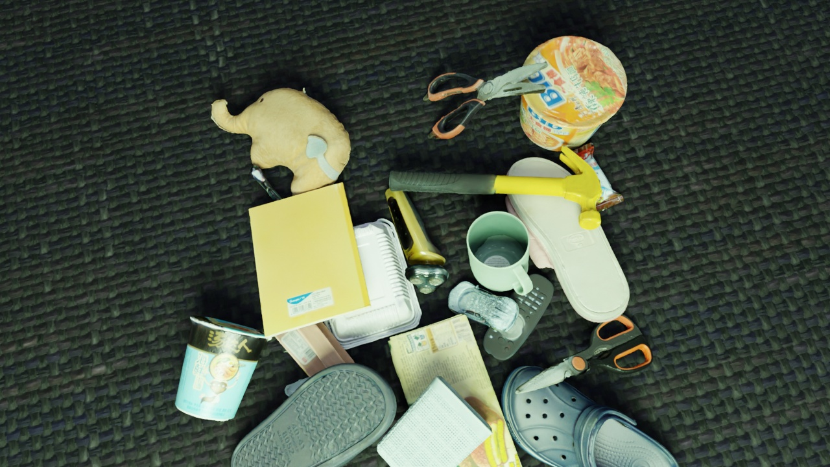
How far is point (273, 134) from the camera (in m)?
0.861
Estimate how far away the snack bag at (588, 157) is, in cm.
90.3
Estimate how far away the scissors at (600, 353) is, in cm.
79.4
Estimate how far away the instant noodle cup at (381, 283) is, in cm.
84.8
